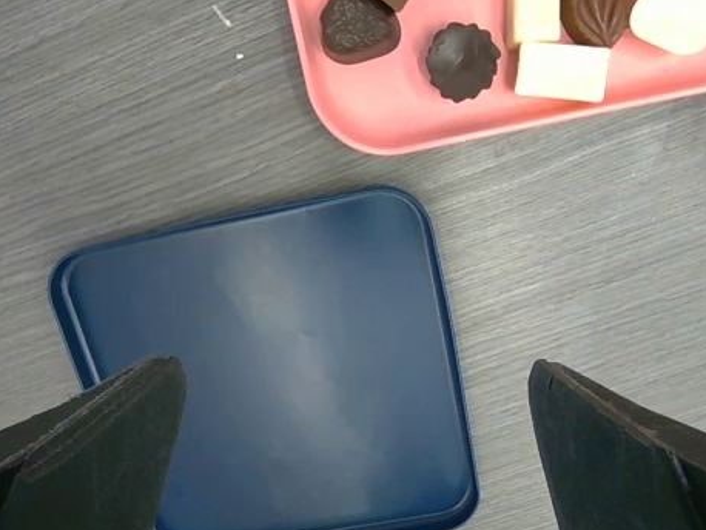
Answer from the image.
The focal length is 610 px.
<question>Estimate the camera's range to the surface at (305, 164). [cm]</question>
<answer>around 27.9 centimetres</answer>
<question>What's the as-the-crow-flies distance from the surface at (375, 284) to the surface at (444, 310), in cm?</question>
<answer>around 3.6 centimetres</answer>
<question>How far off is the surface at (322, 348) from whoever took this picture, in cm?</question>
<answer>around 30.1 centimetres</answer>
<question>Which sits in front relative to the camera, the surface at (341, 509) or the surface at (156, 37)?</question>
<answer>the surface at (156, 37)</answer>
